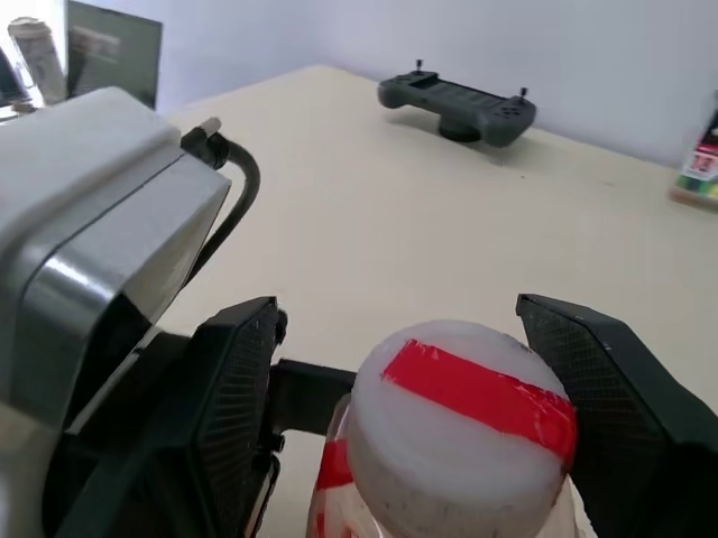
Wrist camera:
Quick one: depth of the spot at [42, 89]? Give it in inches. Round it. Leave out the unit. 41
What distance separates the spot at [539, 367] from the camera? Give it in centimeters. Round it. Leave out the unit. 7
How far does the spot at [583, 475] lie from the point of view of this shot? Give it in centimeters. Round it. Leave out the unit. 7
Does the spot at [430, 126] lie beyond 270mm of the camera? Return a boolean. true
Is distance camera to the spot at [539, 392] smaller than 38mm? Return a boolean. false
